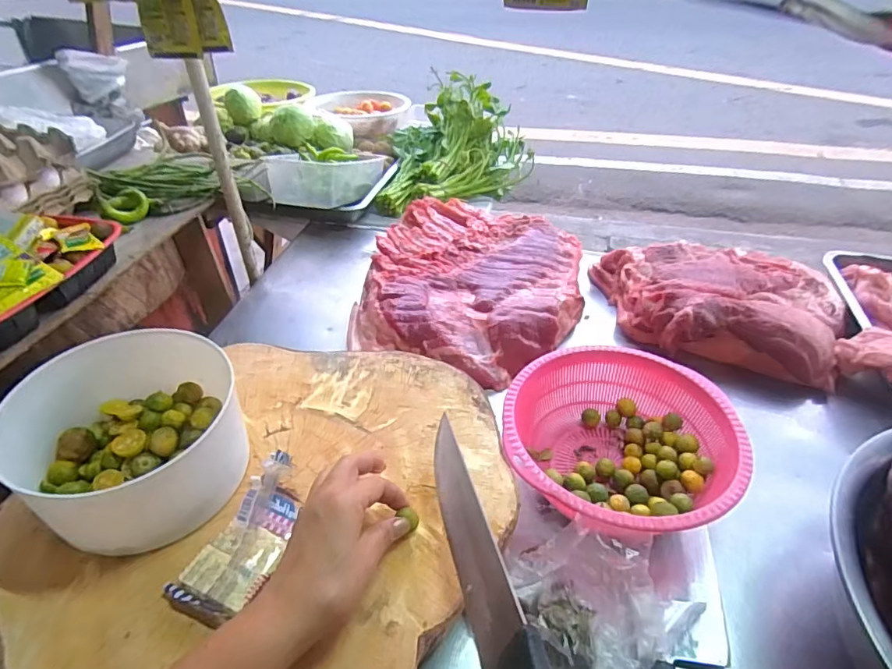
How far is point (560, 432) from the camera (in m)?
0.495
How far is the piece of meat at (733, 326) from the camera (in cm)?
74.1
